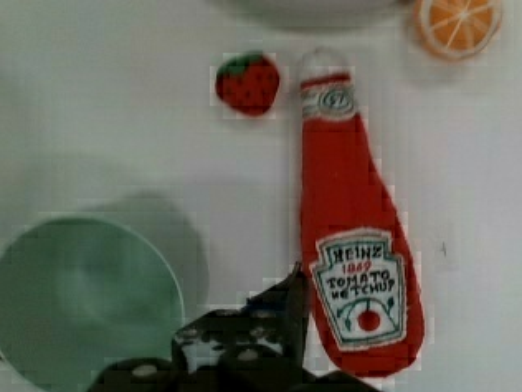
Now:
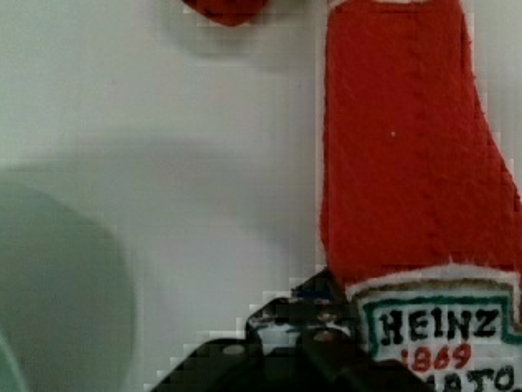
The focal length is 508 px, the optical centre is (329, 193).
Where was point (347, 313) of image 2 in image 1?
on the gripper
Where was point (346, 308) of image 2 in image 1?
on the gripper
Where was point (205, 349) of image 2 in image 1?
on the gripper
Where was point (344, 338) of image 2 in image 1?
on the gripper
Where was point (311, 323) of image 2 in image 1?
on the gripper
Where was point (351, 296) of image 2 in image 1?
on the gripper
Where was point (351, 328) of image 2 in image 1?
on the gripper
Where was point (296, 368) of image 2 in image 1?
on the gripper
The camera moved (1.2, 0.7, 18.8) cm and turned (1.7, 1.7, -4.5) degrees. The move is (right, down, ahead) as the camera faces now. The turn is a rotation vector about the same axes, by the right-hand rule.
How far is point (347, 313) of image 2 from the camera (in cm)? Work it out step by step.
In image 1: it moves with the camera, so can't triangulate
Depth ~ 12.5 cm
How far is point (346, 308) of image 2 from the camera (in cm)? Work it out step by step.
In image 1: it moves with the camera, so can't triangulate
Depth ~ 12.7 cm
